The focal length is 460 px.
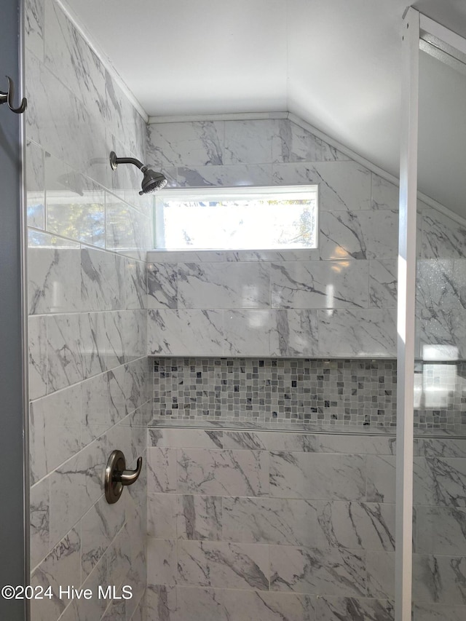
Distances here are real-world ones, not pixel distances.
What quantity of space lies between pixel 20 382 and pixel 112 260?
74 centimetres

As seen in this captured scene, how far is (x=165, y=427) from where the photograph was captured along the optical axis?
7.22 feet

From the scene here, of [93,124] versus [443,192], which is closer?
[443,192]

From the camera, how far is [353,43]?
1348mm

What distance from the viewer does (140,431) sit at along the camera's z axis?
207cm

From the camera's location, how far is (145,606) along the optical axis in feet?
7.06

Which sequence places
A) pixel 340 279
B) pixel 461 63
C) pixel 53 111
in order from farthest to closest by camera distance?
1. pixel 340 279
2. pixel 53 111
3. pixel 461 63

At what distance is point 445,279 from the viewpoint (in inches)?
42.4

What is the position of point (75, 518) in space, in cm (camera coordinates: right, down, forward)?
(-47, 62, 138)

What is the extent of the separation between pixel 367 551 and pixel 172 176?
6.44 ft

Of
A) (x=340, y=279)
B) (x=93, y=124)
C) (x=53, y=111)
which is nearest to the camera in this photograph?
(x=53, y=111)

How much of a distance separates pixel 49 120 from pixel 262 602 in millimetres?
2157

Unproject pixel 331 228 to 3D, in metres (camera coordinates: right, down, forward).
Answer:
(0.46, -0.38, 2.15)

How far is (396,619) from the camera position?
1234 mm

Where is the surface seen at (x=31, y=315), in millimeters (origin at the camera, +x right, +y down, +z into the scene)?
(-489, 12, 1125)

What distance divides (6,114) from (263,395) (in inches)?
64.3

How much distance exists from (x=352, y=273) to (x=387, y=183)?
44 cm

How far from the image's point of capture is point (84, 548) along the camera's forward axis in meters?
1.44

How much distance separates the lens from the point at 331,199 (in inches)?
84.8

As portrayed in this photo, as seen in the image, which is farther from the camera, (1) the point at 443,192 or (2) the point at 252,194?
(2) the point at 252,194

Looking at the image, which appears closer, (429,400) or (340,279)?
(429,400)

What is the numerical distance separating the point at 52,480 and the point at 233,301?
1.18 m

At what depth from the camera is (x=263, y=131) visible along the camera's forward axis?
2.19 m
